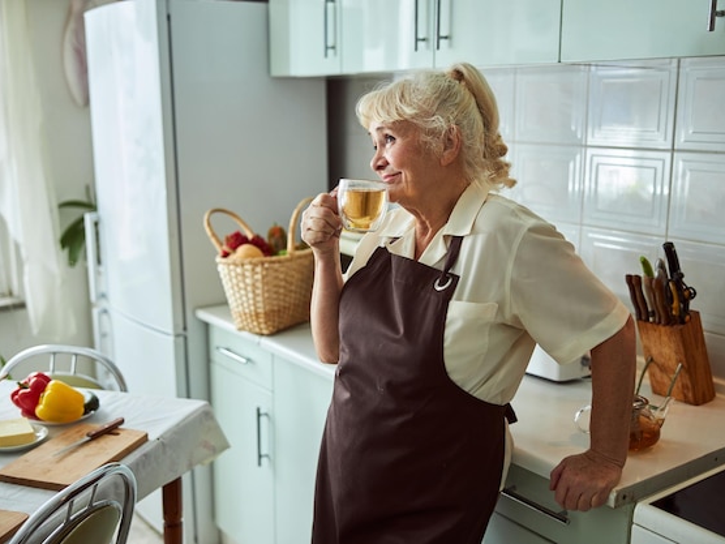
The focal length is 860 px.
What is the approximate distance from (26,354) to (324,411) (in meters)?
0.84

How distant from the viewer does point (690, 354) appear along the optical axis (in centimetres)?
189

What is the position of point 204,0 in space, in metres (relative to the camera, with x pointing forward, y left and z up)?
(2.67, 0.49, 0.84)

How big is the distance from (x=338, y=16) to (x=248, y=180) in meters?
0.67

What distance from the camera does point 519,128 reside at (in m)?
2.41

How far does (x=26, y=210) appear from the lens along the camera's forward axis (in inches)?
128

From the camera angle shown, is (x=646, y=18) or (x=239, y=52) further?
(x=239, y=52)

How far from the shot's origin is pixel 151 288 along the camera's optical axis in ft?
9.40

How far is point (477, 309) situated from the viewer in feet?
5.00

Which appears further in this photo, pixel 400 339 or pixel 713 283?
pixel 713 283

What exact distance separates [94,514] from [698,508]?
105cm

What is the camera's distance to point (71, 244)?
3467 mm

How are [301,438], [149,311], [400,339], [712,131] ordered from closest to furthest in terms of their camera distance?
[400,339] < [712,131] < [301,438] < [149,311]

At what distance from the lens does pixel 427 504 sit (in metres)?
1.59

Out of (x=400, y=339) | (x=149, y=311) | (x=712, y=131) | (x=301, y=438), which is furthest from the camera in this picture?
(x=149, y=311)

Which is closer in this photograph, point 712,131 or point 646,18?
point 646,18

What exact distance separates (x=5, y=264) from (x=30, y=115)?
2.03 feet

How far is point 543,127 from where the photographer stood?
7.63ft

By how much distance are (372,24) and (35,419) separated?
130 cm

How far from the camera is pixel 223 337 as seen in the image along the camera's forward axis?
275 centimetres

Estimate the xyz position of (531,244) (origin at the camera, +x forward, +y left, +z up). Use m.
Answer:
(1.51, -0.30, 0.05)

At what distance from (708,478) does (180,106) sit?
1851 mm

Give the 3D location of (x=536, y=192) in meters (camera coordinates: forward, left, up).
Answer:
(2.37, -0.48, 0.22)
